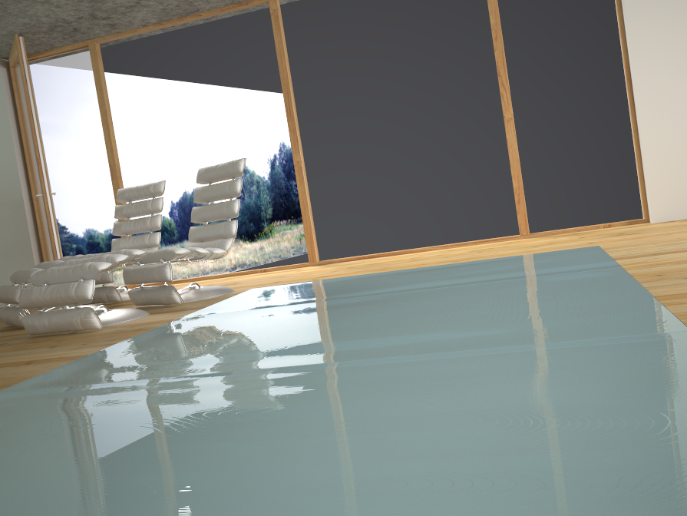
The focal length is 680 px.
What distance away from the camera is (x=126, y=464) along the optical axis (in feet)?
5.07

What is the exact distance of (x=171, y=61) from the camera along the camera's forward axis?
6.36m

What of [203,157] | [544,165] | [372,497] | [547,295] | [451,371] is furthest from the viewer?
[203,157]

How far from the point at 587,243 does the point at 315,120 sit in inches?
104

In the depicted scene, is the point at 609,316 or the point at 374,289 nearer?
the point at 609,316

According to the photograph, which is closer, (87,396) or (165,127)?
(87,396)

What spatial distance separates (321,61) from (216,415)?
4.69m

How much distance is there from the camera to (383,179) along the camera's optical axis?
19.6 feet

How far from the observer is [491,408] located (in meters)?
1.54

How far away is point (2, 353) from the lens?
362cm

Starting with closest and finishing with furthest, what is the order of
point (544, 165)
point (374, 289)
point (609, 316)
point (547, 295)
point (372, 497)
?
point (372, 497) < point (609, 316) < point (547, 295) < point (374, 289) < point (544, 165)

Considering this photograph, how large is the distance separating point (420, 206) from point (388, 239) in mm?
404

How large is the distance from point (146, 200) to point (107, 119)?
0.87m

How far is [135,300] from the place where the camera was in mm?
4831

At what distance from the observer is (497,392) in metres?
1.64

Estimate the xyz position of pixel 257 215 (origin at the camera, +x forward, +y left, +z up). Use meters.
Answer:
(6.31, 0.80, 0.40)

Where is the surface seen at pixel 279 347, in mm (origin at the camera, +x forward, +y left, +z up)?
(2624, 247, -343)

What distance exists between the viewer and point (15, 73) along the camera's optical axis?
21.3ft

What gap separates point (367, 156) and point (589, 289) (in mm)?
3415

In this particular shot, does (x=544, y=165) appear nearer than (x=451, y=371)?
No

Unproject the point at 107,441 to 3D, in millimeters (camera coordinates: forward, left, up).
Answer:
(1742, 598, -464)

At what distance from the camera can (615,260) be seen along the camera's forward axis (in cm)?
358

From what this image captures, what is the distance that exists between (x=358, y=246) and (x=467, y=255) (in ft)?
4.32
